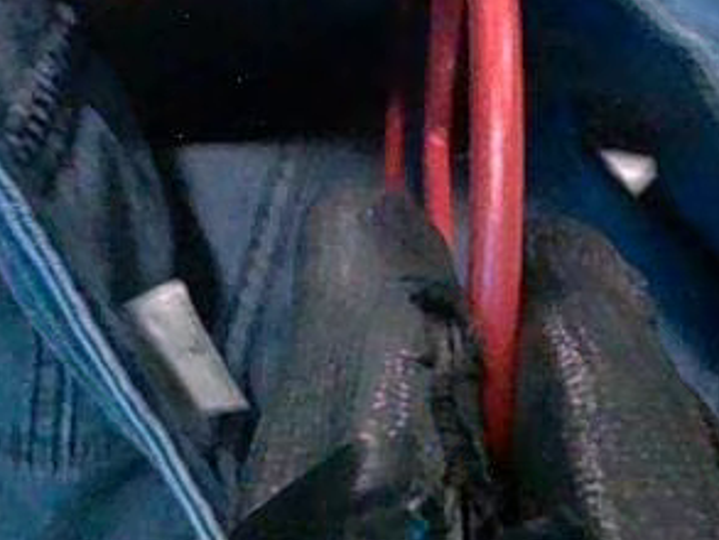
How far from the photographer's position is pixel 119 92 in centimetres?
19.9

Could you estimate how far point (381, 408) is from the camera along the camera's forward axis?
0.064 m

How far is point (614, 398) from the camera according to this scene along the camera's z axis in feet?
0.215

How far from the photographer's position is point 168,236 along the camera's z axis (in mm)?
202

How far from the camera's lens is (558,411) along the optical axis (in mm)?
65

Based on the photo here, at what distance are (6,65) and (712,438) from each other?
0.463ft

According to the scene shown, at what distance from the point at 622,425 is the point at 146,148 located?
15.9 centimetres

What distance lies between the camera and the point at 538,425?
0.066 m

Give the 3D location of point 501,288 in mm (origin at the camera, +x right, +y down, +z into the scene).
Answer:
(10, 1, 72)

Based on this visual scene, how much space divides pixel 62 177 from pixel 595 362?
128 millimetres

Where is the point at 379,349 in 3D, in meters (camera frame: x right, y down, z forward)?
(0.001, 0.005, 0.068)

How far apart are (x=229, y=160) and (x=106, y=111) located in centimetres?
3.3

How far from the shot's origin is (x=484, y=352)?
0.073m

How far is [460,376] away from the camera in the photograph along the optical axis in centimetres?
6.9

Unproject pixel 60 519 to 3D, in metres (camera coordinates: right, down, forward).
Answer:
(-0.084, 0.069, 0.289)

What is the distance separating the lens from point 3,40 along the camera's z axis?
0.173 m
